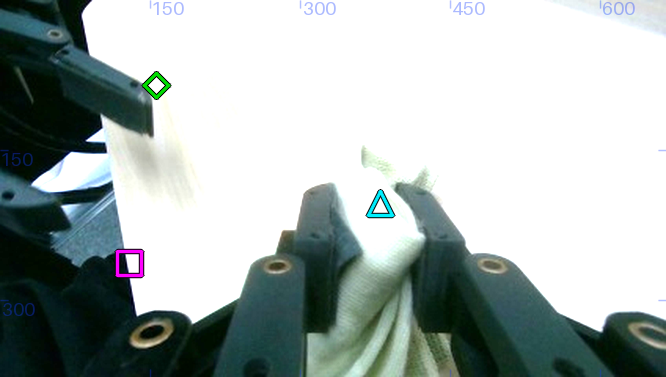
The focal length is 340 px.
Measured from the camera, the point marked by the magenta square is 165 mm away.
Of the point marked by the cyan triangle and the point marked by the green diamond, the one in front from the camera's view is the point marked by the cyan triangle.
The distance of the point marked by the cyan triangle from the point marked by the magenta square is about 141 mm.
